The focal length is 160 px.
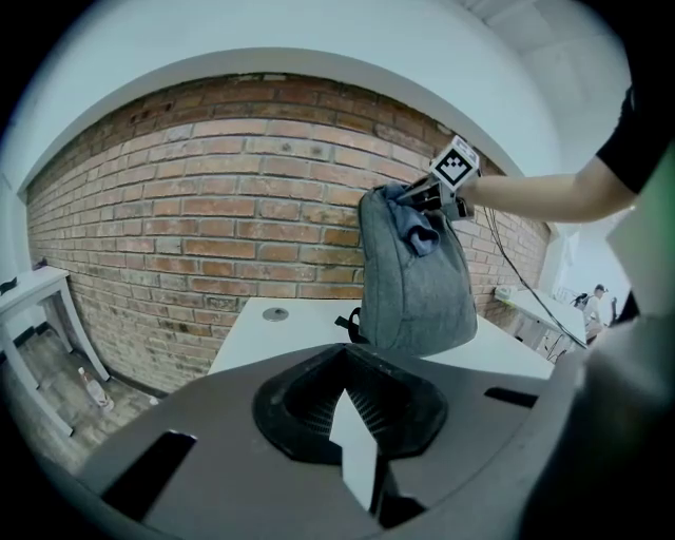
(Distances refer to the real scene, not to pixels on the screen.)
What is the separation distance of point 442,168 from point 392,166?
25.1cm

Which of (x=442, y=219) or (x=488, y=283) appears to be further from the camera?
(x=488, y=283)

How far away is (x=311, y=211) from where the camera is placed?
1.393 feet

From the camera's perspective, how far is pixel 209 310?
42.7 cm

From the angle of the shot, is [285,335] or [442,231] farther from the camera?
[442,231]

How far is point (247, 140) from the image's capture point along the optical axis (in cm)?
32.7

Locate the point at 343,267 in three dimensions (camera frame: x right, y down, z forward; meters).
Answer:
(0.008, -0.002, 0.491)

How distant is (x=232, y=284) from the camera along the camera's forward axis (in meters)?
0.43

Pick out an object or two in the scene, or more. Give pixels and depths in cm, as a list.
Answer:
- cloth (419,231): 30.6 cm
- backpack (417,289): 25.3 cm

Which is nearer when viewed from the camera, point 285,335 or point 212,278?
point 285,335

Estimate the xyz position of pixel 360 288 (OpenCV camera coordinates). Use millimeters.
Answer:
(65, 69, 526)

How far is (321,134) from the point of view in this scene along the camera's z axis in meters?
0.37

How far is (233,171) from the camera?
34.4cm

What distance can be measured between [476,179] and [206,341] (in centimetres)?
90.9

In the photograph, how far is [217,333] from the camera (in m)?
0.45

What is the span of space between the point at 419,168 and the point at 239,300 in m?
0.73

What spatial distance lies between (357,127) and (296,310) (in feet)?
1.86

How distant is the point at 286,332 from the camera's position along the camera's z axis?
32.7 centimetres
